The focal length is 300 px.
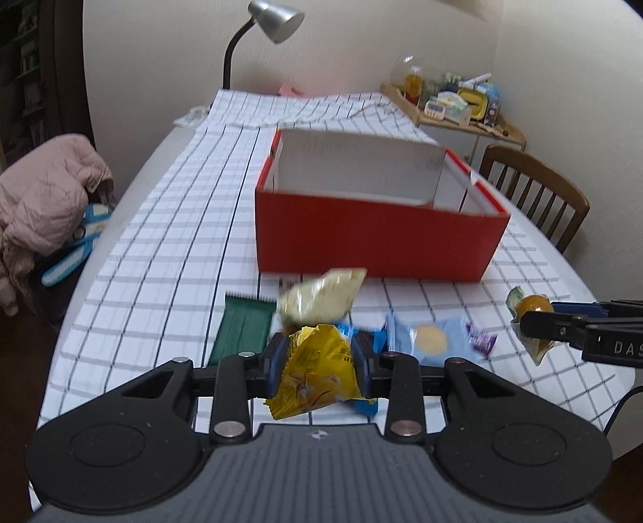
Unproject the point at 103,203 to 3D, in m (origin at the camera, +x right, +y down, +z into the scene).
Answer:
(-0.855, -0.257, 0.953)

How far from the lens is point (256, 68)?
38.97 inches

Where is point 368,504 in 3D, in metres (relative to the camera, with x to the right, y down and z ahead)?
(0.008, 0.040, 0.039)

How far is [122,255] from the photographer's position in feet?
1.133

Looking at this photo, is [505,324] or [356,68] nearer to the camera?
[505,324]

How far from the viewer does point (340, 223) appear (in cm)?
29.4

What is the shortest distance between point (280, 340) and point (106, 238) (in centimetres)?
39.7

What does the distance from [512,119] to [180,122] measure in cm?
141.0

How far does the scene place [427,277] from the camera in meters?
0.353

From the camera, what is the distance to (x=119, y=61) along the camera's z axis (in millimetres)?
786

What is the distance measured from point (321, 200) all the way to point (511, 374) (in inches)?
10.64

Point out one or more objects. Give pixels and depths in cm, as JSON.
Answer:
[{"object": "crinkled yellow foil snack packet", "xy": [316, 369], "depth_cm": 12.5}, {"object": "open red cardboard box", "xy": [377, 237], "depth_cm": 30.7}]

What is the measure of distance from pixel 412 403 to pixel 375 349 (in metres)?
0.178

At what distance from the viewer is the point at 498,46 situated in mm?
980

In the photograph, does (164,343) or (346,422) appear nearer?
(346,422)

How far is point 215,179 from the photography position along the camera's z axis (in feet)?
1.693

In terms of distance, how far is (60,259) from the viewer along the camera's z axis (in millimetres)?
717

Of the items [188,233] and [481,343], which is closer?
[481,343]
